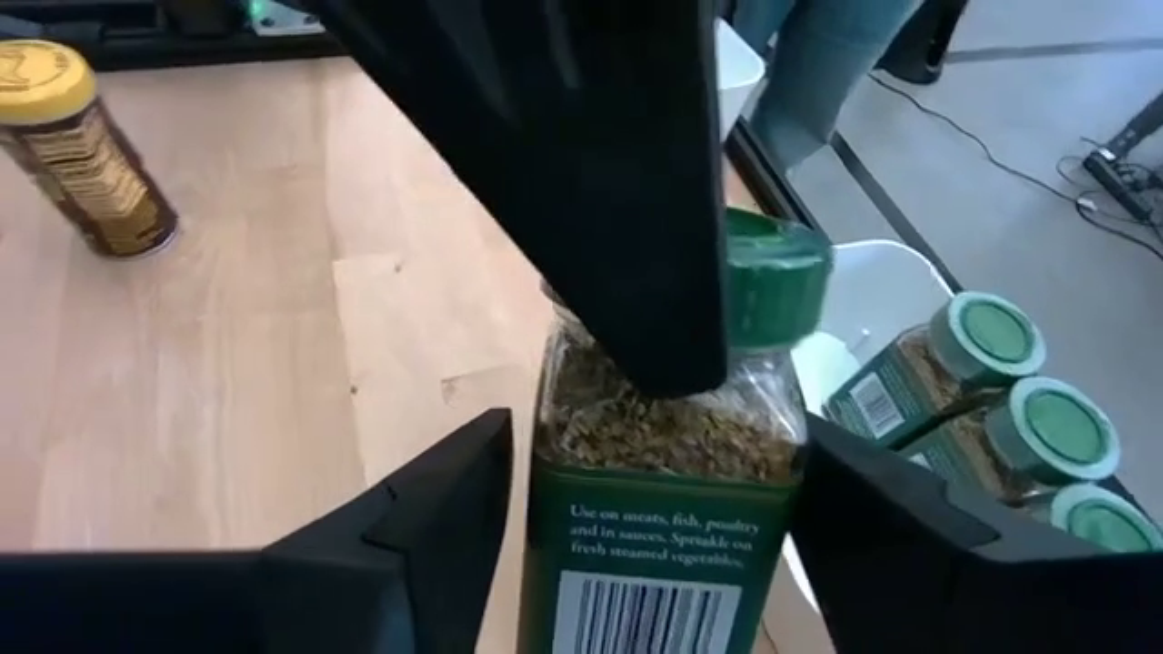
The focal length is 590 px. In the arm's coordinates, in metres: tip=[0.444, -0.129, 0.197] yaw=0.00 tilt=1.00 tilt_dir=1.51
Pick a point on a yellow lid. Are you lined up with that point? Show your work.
Yellow lid: at (46, 73)
Going straight down, the gripper lands at: (640, 429)
Gap right in the image: about -0.252 m
Gap up in the image: about 0.201 m
Image right, in the arm's axes = (cos(yaw), sin(yaw)) = (cos(0.00), sin(0.00)) = (1.000, 0.000)
Image up, in the arm's axes = (-sin(yaw), cos(yaw)) = (0.000, 1.000)
Move = gap right * image right + gap up * image up = -0.252 * (1.000, 0.000) + 0.201 * (0.000, 1.000) = (-0.252, 0.201) m
New position = tip + move = (0.444, -0.129) + (-0.252, 0.201) = (0.192, 0.072) m
Length of the move = sqrt((-0.252)^2 + 0.201^2) = 0.322 m
Lined up (within 0.02 m)? 0.322 >= 0.02, so no
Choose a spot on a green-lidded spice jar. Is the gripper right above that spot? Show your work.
Green-lidded spice jar: at (664, 475)
Going straight down, the gripper lands at: (640, 429)
Gap right in the image: about 0.000 m
Gap up in the image: about -0.015 m
Image right, in the arm's axes = (cos(yaw), sin(yaw)) = (cos(0.00), sin(0.00)) = (1.000, 0.000)
Image up, in the arm's axes = (-sin(yaw), cos(yaw)) = (0.000, 1.000)
Move = gap right * image right + gap up * image up = 0.000 * (1.000, 0.000) + (-0.015) * (0.000, 1.000) = (0.000, -0.015) m
New position = tip + move = (0.444, -0.129) + (0.000, -0.015) = (0.444, -0.144) m
Length of the move = sqrt(0.000^2 + (-0.015)^2) = 0.015 m
Lined up (within 0.02 m)? 0.015 < 0.02, so yes
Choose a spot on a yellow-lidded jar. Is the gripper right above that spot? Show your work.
Yellow-lidded jar: at (62, 138)
Going straight down, the gripper lands at: (640, 429)
Gap right in the image: about -0.251 m
Gap up in the image: about 0.186 m
Image right, in the arm's axes = (cos(yaw), sin(yaw)) = (cos(0.00), sin(0.00)) = (1.000, 0.000)
Image up, in the arm's axes = (-sin(yaw), cos(yaw)) = (0.000, 1.000)
Move = gap right * image right + gap up * image up = -0.251 * (1.000, 0.000) + 0.186 * (0.000, 1.000) = (-0.251, 0.186) m
New position = tip + move = (0.444, -0.129) + (-0.251, 0.186) = (0.193, 0.057) m
Length of the move = sqrt((-0.251)^2 + 0.186^2) = 0.312 m
Lined up (within 0.02 m)? 0.312 >= 0.02, so no
